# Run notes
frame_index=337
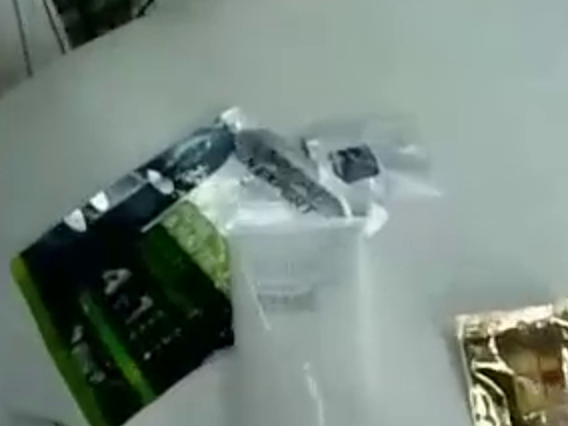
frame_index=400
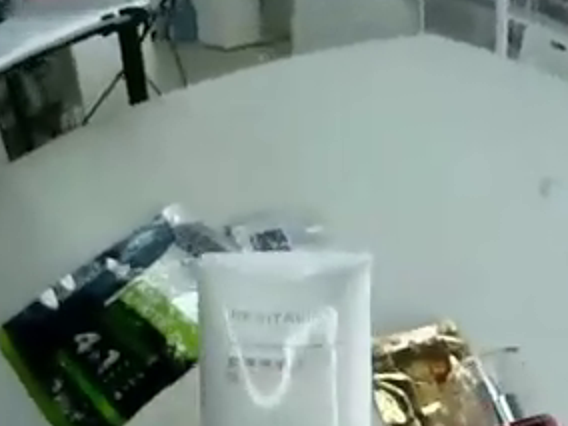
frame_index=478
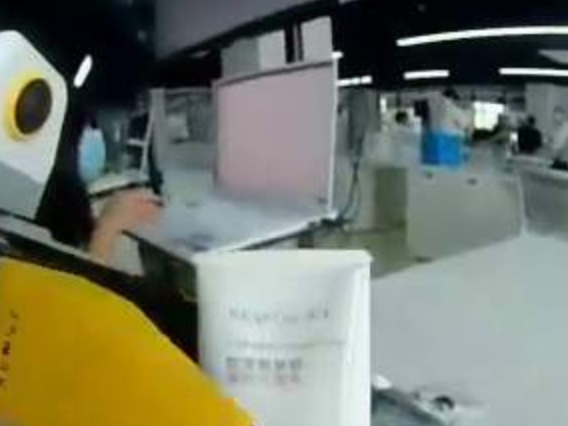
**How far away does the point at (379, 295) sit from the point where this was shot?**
around 68.3 cm

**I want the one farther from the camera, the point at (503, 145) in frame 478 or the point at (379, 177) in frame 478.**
the point at (503, 145) in frame 478

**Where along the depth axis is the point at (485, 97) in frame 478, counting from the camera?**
around 469.4 cm

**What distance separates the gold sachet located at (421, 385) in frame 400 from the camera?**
around 18.8 cm

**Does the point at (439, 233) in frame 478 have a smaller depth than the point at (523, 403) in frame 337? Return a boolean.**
false

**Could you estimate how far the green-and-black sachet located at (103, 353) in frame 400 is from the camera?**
around 20.4 cm

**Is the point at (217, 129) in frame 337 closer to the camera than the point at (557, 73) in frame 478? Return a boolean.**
true

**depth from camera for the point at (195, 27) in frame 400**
around 365.4 cm

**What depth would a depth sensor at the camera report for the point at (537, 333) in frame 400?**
around 21.6 cm

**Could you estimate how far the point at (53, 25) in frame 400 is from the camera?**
around 39.4 cm

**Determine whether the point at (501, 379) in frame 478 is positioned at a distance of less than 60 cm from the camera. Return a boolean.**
true

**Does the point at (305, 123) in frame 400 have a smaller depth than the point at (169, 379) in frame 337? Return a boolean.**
false

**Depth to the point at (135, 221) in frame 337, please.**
around 20.4 cm

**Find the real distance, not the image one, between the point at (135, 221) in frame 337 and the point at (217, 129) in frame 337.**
around 7.5 cm

